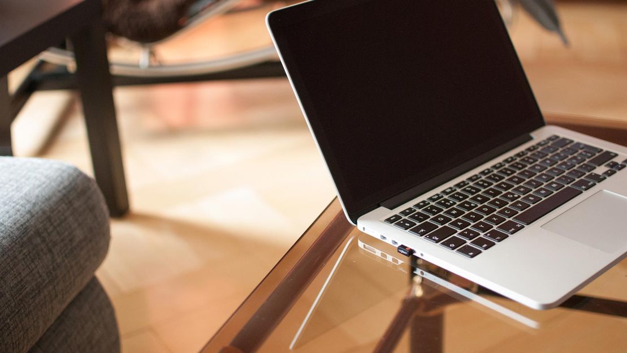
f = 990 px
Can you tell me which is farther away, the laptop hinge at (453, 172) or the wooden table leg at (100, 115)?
the wooden table leg
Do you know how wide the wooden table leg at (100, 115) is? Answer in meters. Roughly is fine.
0.05 m
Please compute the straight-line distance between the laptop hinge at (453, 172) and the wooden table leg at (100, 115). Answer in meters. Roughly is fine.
0.96 m
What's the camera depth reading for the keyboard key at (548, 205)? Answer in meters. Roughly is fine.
1.00 m
